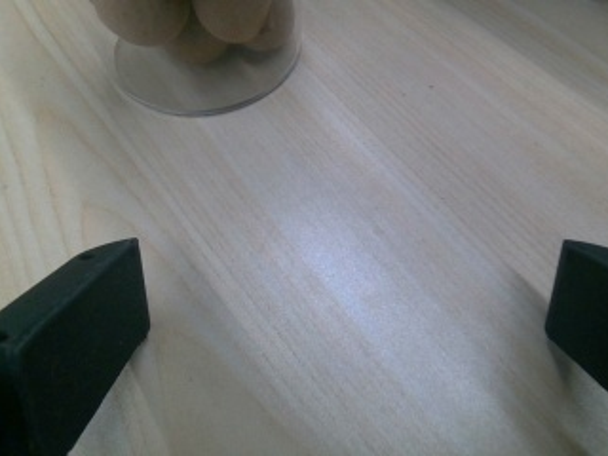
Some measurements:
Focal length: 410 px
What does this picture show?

A pale wood-grain surface seen between two dark gripper fingers, with a clear round container of brown rounded objects at the top left.

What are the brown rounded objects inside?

a clear container

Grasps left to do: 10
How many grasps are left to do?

10 grasps

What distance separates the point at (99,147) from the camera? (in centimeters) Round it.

about 16 centimetres

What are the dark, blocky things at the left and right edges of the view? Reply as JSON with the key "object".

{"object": "gripper fingers"}

